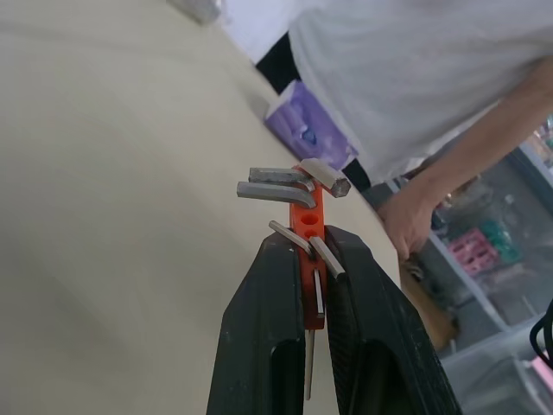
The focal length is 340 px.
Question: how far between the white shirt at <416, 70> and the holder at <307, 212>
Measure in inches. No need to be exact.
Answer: about 26 inches

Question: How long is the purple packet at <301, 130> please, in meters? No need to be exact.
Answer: about 0.15 meters

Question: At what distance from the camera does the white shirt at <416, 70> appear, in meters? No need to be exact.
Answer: about 0.64 meters

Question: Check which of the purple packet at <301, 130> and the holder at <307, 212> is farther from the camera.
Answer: the purple packet

